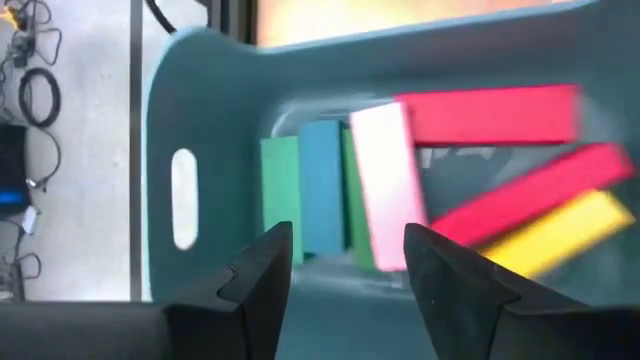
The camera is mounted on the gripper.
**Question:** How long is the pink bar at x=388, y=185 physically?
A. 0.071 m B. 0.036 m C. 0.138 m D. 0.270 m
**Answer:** A

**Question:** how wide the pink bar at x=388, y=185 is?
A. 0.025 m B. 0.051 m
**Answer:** A

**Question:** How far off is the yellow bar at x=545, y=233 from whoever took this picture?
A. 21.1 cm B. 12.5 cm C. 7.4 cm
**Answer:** B

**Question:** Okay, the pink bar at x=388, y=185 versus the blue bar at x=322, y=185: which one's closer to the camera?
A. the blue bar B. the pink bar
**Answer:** B

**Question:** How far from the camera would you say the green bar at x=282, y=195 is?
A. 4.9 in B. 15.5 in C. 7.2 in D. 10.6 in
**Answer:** C

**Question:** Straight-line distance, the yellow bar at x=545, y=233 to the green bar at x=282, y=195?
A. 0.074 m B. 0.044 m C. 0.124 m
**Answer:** C

